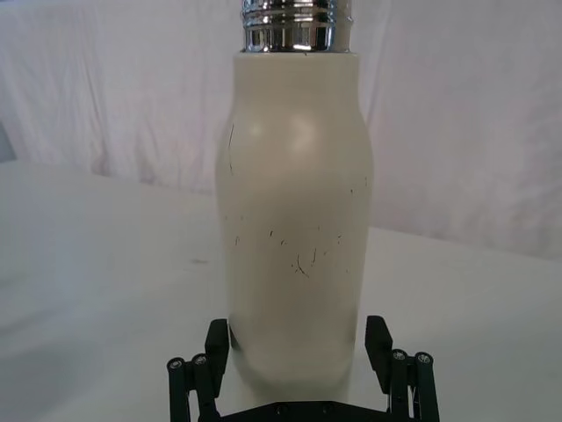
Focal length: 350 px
(1) Please report the distance between the lens and the point at (465, 44). Use centimetres. Leave out the unit.
Solution: 38.0
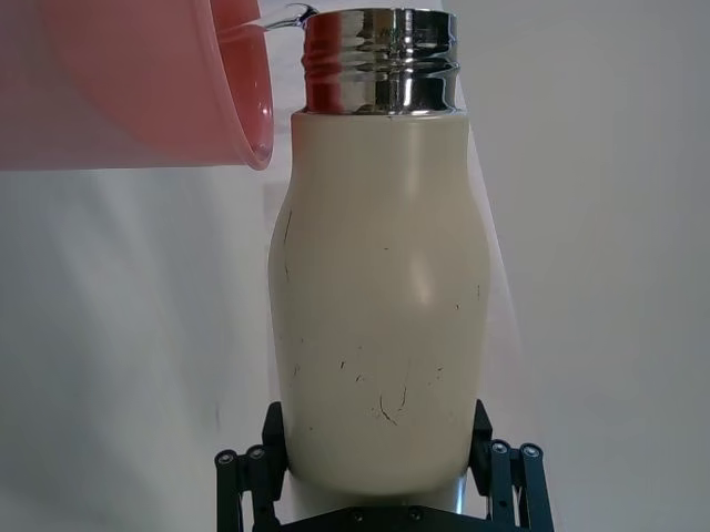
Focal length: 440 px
(2) Please report the distance between the lens and the point at (611, 451). Use centimetres. Leave out the unit.
Solution: 60.4
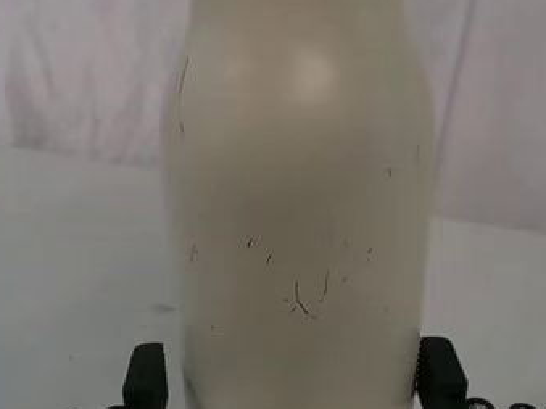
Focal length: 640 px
(3) Please report the distance between the lens and the point at (4, 132). Use centimetres. Leave out the unit.
Solution: 66.8
